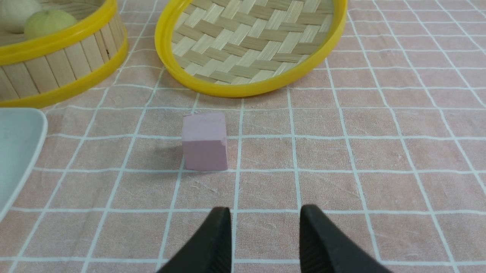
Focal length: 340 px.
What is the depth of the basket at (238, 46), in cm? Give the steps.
Actual span ≈ 20.6 cm
Edge pixels: (156, 48), (333, 48)
Span in pixels = 333 - 156 = 177 px
Depth = focal length * actual span / span in pixels = 340 * 20.6 / 177 = 39.6 cm
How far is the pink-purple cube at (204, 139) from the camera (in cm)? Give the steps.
Actual span ≈ 4.8 cm
Edge pixels: (203, 114), (206, 170)
Span in pixels = sqrt((206 - 203)^2 + (170 - 114)^2) = 56 px
Depth = focal length * actual span / span in pixels = 340 * 4.8 / 56 = 29.1 cm
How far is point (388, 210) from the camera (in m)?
0.258
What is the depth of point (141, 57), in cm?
43.1
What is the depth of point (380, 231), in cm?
24.5
